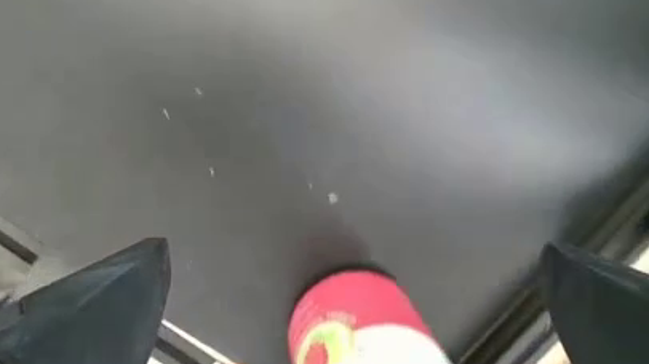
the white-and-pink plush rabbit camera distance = not found
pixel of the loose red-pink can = (358, 358)
